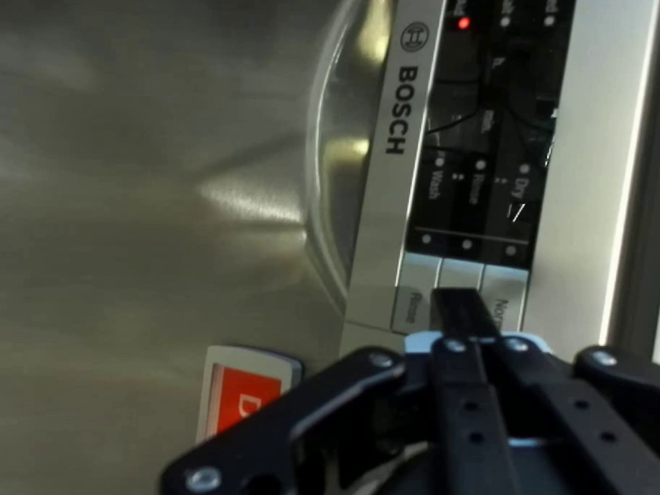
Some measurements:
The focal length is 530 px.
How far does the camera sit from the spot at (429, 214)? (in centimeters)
19.1 cm

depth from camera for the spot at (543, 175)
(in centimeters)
17.6 cm

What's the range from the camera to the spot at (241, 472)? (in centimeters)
8.7 cm

